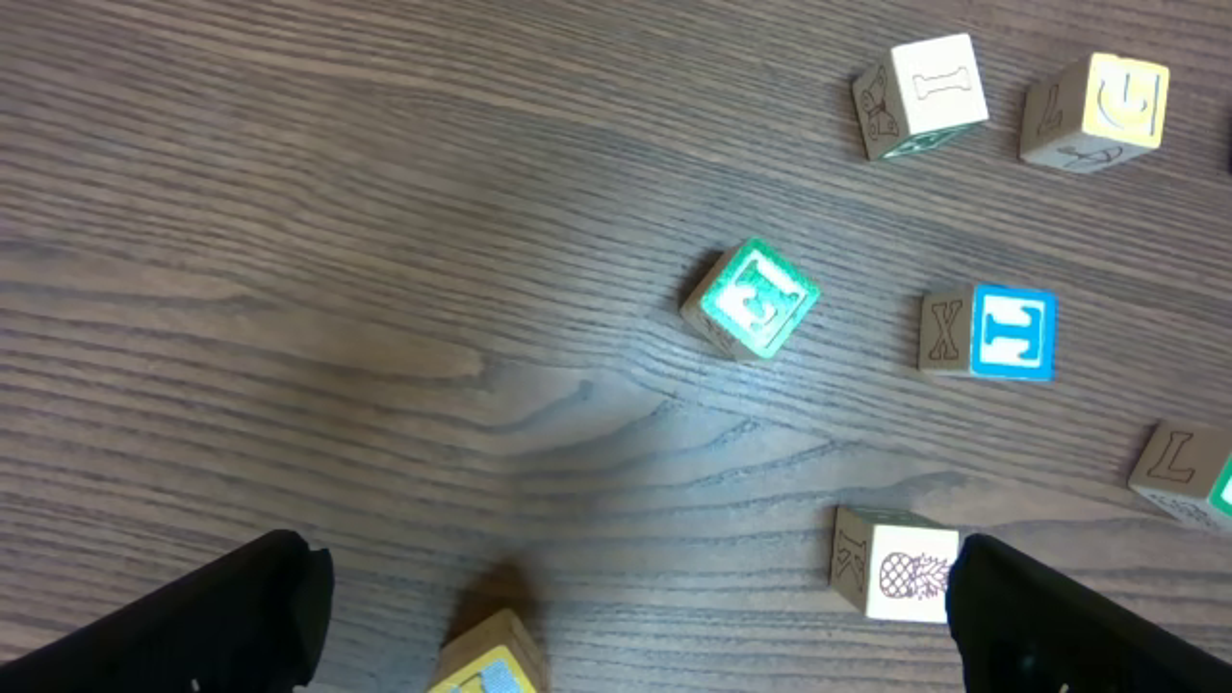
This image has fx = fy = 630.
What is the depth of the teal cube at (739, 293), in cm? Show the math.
Physical size ≈ 3.4 cm
Edges: (710, 268), (790, 335)
Size in pixels = √((790 - 710)² + (335 - 268)²) = 104 px
Depth = focal length × physical size / size in pixels = 630 × 3.4 / 104 = 20.6 cm
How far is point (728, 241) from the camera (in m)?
0.233
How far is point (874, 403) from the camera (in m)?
0.236
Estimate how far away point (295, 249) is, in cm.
21.7
